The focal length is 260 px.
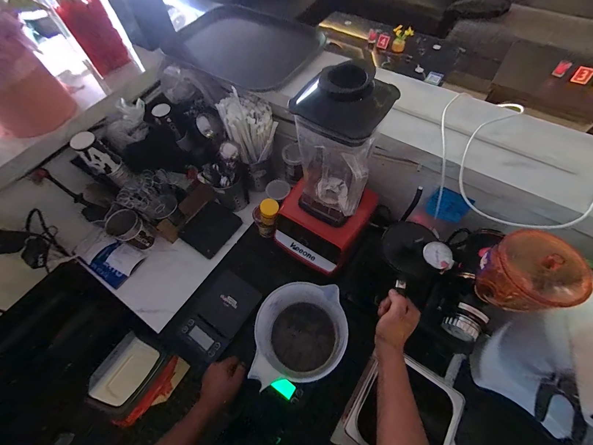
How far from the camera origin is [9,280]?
0.606 metres

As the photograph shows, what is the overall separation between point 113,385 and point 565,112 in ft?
8.635

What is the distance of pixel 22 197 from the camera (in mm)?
588

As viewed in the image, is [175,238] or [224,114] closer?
[224,114]

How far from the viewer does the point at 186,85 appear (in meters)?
0.686

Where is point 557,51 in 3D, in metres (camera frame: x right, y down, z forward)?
(1.378, -0.902, 1.390)

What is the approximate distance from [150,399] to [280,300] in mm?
863

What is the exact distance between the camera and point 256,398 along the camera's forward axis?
1.796 feet

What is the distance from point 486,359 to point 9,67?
1086 millimetres

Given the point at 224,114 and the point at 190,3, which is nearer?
the point at 224,114

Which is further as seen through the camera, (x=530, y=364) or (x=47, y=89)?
(x=47, y=89)

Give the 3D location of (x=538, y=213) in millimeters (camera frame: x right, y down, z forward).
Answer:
(440, -16, 479)

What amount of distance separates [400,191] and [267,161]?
1.218ft

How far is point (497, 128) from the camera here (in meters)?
0.523

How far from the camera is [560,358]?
446 mm

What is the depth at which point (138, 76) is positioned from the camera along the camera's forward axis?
677 millimetres

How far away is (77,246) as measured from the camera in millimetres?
702

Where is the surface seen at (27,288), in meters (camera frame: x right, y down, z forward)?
(-0.668, 0.163, 0.653)

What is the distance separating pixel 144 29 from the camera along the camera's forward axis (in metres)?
0.676

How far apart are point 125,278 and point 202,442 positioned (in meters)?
0.447

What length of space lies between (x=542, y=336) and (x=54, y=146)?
1.061 metres

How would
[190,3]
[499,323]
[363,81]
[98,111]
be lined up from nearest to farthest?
[363,81] → [499,323] → [98,111] → [190,3]

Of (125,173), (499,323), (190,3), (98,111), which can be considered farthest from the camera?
(190,3)
